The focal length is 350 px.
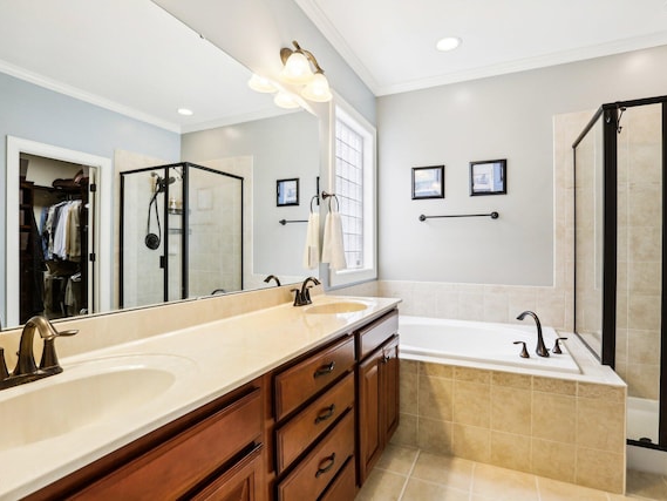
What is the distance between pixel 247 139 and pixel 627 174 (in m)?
2.36

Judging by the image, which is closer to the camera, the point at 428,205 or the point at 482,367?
the point at 482,367

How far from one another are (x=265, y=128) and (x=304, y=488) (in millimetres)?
1562

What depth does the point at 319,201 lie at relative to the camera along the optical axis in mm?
2205

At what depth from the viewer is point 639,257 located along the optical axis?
2249 mm

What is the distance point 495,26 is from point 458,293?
76.1 inches

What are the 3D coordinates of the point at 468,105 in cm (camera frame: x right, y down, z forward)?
(112, -120, 287)

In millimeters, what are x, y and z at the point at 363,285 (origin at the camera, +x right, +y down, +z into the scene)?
(253, 290, 2878)

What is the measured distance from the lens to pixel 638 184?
2.22m

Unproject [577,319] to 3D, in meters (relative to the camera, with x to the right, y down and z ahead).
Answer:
(1.76, 0.50, 2.51)

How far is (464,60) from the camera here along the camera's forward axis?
8.80 ft

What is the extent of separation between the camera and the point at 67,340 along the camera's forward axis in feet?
3.13

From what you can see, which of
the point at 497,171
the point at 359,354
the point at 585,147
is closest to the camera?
the point at 359,354

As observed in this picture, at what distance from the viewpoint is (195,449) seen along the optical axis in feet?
2.32

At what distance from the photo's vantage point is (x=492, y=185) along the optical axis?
2782mm

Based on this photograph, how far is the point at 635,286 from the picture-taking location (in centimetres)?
227

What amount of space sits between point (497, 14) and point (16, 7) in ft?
7.77

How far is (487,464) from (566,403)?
0.54 metres

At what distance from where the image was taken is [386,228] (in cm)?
316

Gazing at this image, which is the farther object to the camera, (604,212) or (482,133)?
(482,133)

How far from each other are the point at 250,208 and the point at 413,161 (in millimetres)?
1832

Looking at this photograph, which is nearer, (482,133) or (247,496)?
(247,496)

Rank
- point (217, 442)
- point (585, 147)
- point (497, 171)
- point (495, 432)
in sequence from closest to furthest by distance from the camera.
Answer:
point (217, 442) < point (495, 432) < point (585, 147) < point (497, 171)
